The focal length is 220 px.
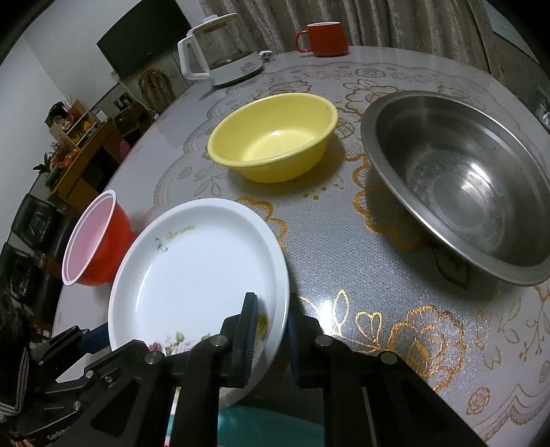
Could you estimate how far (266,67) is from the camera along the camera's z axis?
0.421 metres

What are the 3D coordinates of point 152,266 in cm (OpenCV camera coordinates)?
(-10.8, 3.6, 16.4)

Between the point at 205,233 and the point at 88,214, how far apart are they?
185 millimetres

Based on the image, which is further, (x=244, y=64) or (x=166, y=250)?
(x=244, y=64)

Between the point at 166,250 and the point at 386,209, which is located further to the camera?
the point at 166,250

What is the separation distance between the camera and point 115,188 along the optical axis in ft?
1.028

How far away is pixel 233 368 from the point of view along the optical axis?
0.210 feet

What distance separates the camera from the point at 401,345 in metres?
0.094

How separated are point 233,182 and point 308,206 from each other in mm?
82

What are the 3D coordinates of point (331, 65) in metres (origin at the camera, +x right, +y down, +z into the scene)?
(0.115, -0.322, 0.338)

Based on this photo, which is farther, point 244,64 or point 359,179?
point 244,64

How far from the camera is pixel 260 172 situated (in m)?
0.164

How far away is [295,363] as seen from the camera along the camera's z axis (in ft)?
0.228

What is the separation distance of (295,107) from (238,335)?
0.213 metres

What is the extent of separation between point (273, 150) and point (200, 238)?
115mm

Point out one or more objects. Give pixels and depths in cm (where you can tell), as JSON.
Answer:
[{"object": "red mug", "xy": [324, 38]}, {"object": "pink-lined red bowl", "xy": [93, 239], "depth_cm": 20.3}, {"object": "yellow bowl", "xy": [275, 137], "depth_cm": 22.2}, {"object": "white electric kettle", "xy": [218, 53]}, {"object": "steel bowl", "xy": [460, 179]}]

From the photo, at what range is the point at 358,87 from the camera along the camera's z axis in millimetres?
261

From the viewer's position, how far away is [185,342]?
125mm
